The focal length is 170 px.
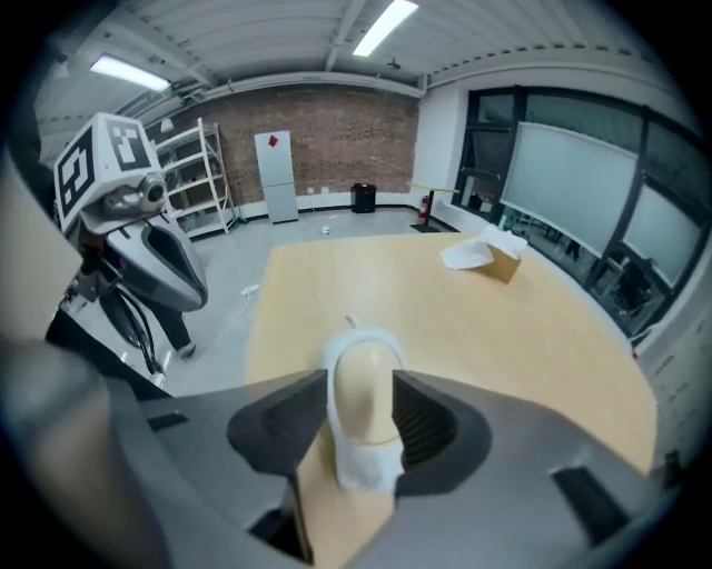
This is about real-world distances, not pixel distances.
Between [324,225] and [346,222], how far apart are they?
38.1 centimetres

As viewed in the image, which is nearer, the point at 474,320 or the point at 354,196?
the point at 474,320

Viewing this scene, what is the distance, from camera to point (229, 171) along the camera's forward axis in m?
2.18

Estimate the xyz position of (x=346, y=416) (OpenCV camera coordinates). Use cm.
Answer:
(-1.3, 14.3, 15.9)

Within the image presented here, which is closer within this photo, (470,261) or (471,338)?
(471,338)

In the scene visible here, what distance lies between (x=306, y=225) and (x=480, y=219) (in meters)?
2.78

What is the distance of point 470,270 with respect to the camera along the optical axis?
1.233ft

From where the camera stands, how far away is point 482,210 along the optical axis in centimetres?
232.7

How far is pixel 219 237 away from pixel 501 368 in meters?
3.54

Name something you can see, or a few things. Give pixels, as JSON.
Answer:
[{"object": "white soap dish", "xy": [366, 460]}]

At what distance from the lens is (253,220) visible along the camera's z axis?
2.88 metres

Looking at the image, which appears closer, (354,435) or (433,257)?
(354,435)

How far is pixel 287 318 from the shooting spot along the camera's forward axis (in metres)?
0.26

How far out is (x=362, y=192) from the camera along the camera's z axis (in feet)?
9.38

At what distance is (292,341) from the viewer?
227 millimetres

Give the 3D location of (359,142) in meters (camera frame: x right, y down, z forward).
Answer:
(0.038, -2.702, 2.543)

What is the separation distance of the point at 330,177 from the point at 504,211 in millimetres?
3040

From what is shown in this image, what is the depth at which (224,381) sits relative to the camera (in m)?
0.82
